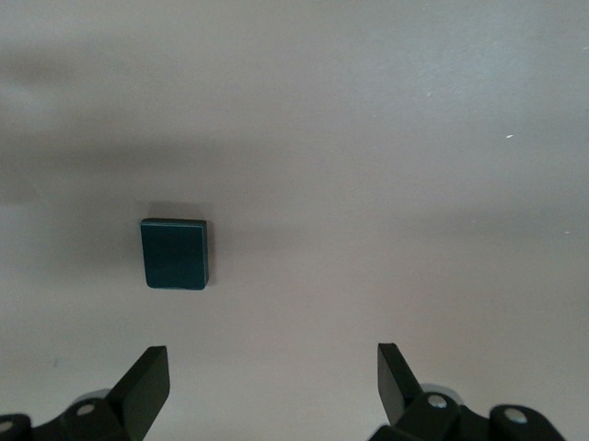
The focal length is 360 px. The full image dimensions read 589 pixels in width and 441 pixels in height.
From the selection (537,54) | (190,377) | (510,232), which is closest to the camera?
(537,54)

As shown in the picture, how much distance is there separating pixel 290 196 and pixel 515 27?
0.28m

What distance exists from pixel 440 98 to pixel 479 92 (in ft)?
0.13

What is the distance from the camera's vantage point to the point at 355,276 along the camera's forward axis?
0.43 metres

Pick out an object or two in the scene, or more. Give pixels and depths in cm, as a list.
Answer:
- phone (174,254): 40.2 cm

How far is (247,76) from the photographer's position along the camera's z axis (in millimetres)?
360

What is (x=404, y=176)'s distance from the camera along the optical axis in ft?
1.27

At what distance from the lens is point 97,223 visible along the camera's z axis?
41.1 centimetres

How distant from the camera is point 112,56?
0.36 meters

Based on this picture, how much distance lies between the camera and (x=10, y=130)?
380 mm

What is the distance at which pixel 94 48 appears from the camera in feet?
1.16

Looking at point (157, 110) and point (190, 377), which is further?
point (190, 377)

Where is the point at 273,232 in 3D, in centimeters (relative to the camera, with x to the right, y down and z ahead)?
(-2.6, 1.3, 41.1)

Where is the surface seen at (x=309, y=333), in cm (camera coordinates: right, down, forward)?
(1.6, 14.1, 45.2)

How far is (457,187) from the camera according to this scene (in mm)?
390

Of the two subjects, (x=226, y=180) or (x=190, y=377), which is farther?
(x=190, y=377)

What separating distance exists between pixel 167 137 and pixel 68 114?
106mm

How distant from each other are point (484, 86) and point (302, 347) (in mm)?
365
